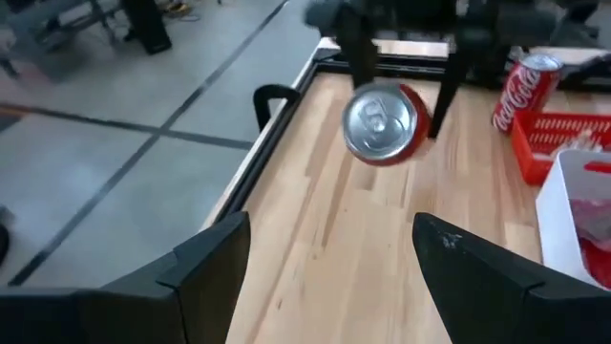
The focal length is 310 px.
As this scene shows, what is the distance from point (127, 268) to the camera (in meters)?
1.400

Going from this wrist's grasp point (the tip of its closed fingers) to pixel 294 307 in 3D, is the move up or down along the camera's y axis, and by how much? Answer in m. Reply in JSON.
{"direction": "down", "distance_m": 0.137}

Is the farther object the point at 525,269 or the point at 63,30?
the point at 63,30

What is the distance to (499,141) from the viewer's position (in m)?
0.517

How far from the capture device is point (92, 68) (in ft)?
9.621

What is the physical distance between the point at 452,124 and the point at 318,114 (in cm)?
25.0

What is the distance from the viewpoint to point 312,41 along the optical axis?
2875mm

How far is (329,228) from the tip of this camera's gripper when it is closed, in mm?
330

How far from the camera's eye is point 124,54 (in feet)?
10.082

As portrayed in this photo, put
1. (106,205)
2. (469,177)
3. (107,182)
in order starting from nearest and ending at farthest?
(469,177), (106,205), (107,182)

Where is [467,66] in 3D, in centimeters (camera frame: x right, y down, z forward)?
(11.7, -7.9, 22.4)

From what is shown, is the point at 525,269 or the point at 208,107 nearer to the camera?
the point at 525,269

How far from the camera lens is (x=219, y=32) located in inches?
126.86

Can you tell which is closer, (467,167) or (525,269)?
(525,269)

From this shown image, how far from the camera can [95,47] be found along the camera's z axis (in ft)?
10.719

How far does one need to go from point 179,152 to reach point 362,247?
179.8 cm

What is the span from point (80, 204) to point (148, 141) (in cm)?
55.4

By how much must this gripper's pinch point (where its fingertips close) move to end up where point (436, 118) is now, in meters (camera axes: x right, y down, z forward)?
(0.096, -0.065, 0.144)

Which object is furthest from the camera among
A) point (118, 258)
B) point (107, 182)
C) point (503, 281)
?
point (107, 182)

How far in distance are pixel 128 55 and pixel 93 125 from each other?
1.170m

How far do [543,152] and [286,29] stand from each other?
9.985ft

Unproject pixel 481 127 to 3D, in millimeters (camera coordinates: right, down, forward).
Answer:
(310, -84, 546)

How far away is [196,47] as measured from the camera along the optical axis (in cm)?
304.3

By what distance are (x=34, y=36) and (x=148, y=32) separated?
913mm

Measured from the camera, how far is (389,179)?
0.486 m

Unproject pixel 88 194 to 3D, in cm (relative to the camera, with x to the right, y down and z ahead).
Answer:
(-126.5, 11.4, 176.7)

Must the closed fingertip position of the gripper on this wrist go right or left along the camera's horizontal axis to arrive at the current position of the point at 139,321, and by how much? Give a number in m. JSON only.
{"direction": "left", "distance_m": 0.035}
